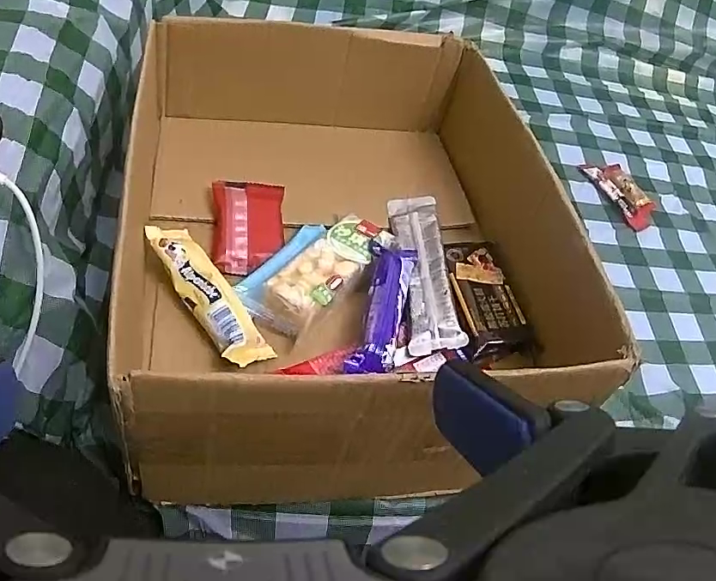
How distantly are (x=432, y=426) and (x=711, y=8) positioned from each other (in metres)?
0.834

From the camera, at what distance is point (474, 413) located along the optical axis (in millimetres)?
128

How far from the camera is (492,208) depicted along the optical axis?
51.2cm

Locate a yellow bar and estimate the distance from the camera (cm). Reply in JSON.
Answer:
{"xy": [209, 295], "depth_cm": 39.5}

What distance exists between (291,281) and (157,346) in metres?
0.096

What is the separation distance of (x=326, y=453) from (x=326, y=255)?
0.502ft

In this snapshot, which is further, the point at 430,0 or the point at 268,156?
the point at 430,0

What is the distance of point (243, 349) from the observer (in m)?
0.384

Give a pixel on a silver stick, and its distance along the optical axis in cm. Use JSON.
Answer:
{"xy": [428, 276], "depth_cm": 45.3}

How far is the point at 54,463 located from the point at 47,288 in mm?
111

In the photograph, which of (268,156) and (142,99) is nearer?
(142,99)

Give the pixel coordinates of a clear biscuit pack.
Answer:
(312, 276)

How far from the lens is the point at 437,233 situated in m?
0.486

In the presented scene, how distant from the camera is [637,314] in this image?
1.761 feet

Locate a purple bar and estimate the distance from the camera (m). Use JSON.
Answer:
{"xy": [383, 311], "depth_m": 0.405}

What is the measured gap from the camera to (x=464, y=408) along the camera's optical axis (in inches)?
5.18

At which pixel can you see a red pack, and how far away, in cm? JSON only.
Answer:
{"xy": [245, 225], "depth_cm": 46.2}

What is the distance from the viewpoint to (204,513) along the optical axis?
1.241ft

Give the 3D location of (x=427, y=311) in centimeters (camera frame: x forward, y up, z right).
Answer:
(42.9, -1.5, 4.7)

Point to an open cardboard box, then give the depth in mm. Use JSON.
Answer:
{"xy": [531, 160], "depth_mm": 452}

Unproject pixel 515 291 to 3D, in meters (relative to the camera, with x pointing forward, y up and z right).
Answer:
(0.470, -0.003, 0.119)

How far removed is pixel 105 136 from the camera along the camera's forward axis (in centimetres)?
45.5

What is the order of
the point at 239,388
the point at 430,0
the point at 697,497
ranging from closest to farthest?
the point at 697,497 < the point at 239,388 < the point at 430,0
